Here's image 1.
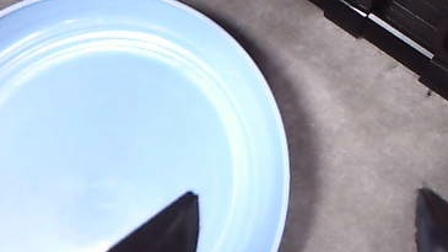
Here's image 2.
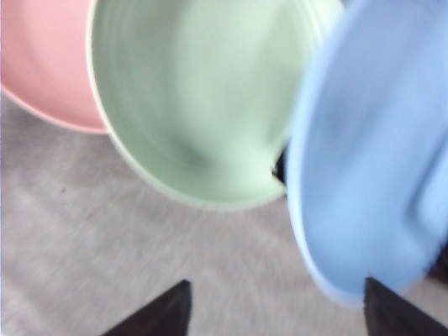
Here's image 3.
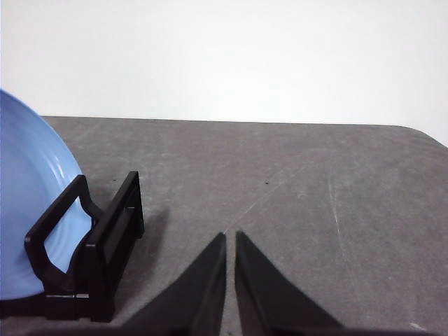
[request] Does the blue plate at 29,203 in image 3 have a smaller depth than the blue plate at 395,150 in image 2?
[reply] Nope
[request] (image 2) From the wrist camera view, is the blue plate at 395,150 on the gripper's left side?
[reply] Nope
